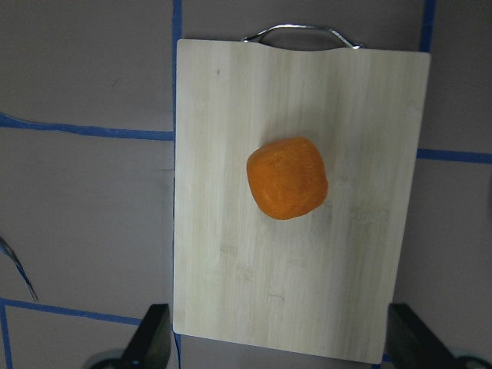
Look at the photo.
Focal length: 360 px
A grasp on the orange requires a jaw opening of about 6.7 centimeters.
